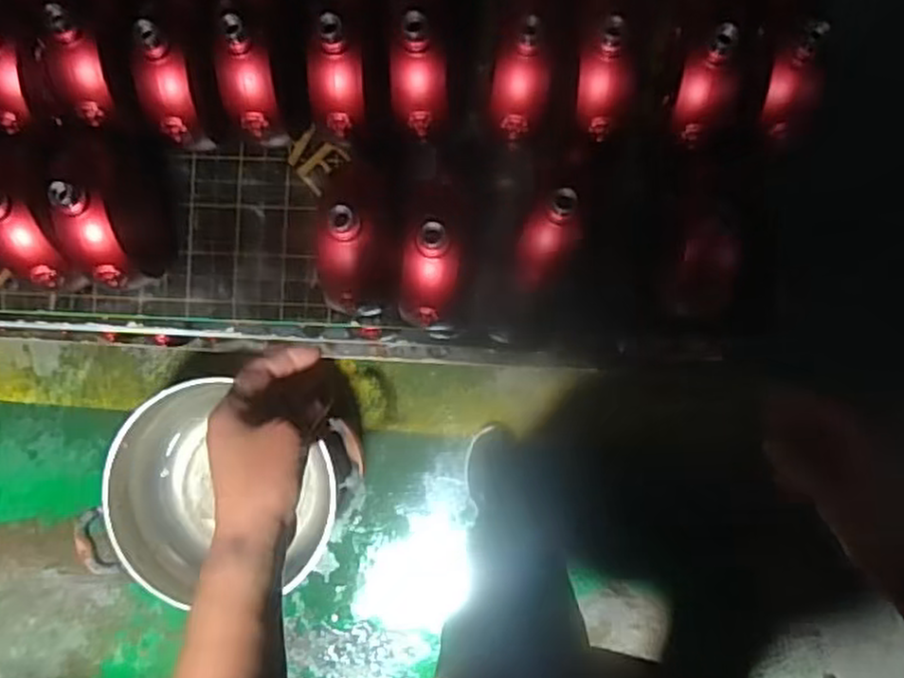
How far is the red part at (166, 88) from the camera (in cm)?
69.2
